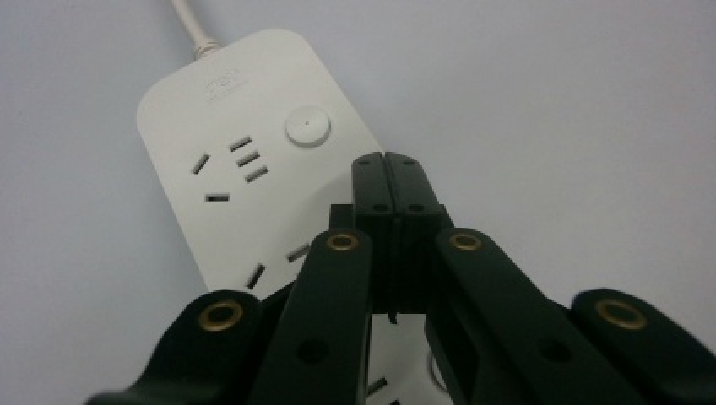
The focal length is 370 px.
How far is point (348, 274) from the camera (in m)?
0.07
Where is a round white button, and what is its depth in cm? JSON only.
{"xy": [306, 122], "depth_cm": 12.3}
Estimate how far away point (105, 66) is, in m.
0.17
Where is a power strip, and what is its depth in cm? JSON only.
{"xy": [254, 130], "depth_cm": 12.5}
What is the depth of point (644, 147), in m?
0.15
